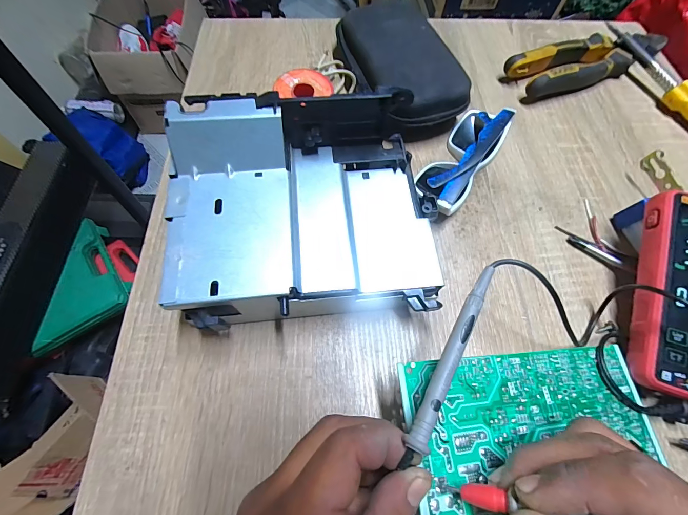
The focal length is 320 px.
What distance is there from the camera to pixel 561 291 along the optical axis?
0.876 ft

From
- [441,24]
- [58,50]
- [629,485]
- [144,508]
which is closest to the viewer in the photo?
[629,485]

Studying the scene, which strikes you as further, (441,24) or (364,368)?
(441,24)

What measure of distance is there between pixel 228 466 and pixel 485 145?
0.31 meters

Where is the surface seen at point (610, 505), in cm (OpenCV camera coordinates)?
(10.4, 9.7, 12.4)

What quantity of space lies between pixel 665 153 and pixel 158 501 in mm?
538

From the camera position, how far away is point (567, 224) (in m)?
0.29

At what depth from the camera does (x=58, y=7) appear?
1129 millimetres

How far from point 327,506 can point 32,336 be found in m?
0.80

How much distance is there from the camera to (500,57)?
0.39 meters

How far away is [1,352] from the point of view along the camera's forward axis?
0.57 m

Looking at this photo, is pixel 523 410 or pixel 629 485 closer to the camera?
pixel 629 485

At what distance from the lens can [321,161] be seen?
0.26m

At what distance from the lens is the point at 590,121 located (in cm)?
35.3

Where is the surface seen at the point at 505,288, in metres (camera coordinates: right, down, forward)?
(0.134, 0.026, 0.265)

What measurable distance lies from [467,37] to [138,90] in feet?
3.77

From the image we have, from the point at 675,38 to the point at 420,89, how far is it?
74.1 centimetres

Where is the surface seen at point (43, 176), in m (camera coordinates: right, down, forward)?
(-0.590, -0.159, 0.625)

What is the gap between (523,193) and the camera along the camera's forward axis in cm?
30.8

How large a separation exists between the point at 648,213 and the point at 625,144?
0.14 metres

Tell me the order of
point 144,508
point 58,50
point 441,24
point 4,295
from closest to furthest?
point 144,508
point 441,24
point 4,295
point 58,50

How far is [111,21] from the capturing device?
1.09 m

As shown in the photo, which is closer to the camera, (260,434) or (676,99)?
(260,434)
